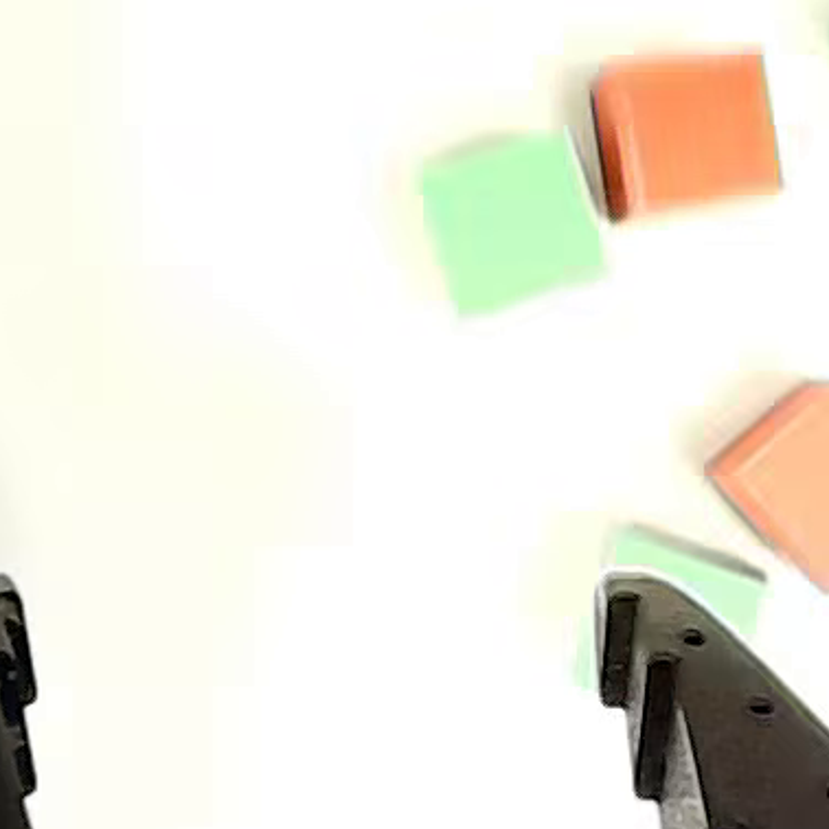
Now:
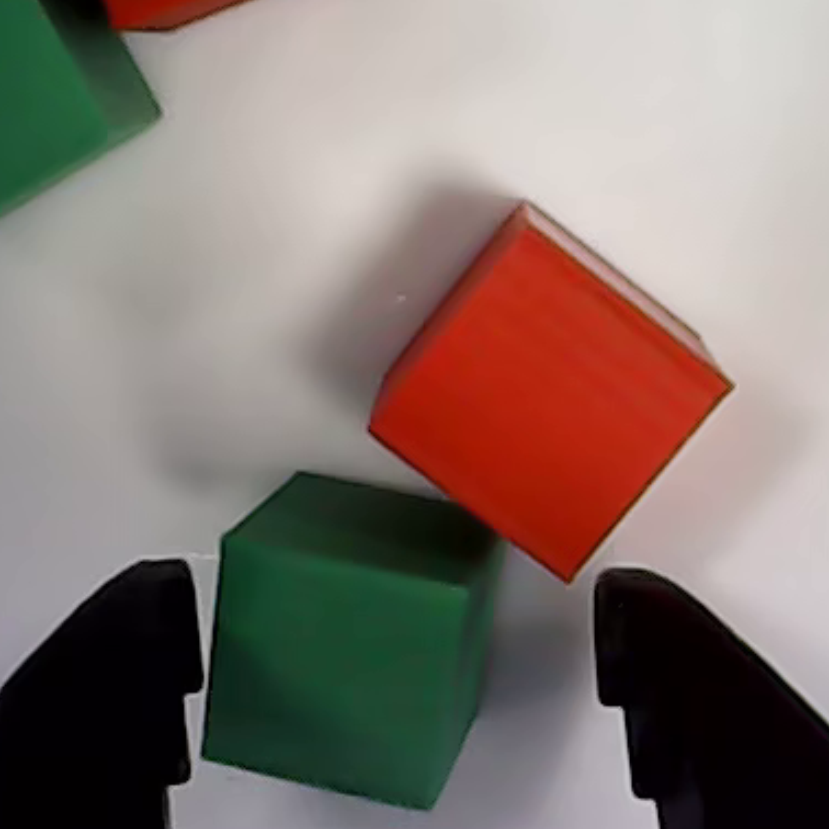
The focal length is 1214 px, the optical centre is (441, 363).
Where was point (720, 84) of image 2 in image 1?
out of view
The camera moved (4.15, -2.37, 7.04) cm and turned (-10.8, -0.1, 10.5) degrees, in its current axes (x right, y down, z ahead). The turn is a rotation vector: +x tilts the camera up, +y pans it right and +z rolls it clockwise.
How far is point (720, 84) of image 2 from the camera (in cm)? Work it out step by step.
Same point in image 1: out of view, so can't triangulate
Depth ≈ 11.2 cm
